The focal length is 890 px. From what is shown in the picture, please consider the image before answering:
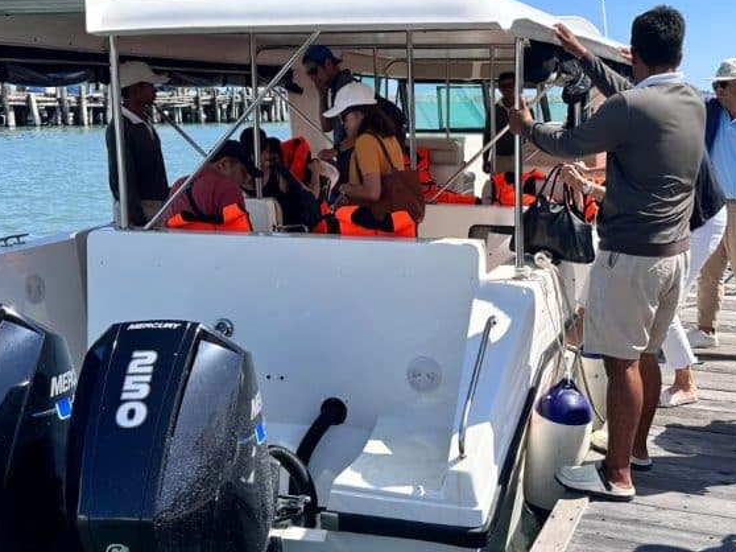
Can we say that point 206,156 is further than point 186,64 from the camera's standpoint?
No

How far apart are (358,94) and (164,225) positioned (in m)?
1.07

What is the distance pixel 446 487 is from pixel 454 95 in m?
6.91

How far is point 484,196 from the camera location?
5.92m

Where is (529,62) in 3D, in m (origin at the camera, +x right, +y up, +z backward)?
(0.78, 1.04, -4.23)

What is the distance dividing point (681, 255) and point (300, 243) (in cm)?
154

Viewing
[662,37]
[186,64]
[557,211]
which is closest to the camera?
[662,37]

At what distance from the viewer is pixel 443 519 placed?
9.60ft

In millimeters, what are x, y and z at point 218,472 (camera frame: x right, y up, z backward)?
(-431, -573, -2696)

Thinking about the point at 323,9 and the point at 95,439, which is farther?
the point at 323,9

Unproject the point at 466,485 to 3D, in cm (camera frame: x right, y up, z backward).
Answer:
(32, -68, -290)

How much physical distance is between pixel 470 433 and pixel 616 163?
3.63 feet

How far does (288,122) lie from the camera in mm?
8987

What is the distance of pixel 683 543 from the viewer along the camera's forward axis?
124 inches

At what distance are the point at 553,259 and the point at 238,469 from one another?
201cm

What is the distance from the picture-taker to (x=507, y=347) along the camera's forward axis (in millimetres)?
3325

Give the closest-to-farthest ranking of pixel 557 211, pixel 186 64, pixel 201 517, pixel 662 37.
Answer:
1. pixel 201 517
2. pixel 662 37
3. pixel 557 211
4. pixel 186 64

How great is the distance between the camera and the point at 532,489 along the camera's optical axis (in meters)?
3.75

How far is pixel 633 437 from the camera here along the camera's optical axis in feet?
11.5

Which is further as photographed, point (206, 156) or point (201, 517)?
point (206, 156)

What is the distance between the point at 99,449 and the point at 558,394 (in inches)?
73.4

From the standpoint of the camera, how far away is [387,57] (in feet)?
26.5

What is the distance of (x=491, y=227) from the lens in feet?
16.7
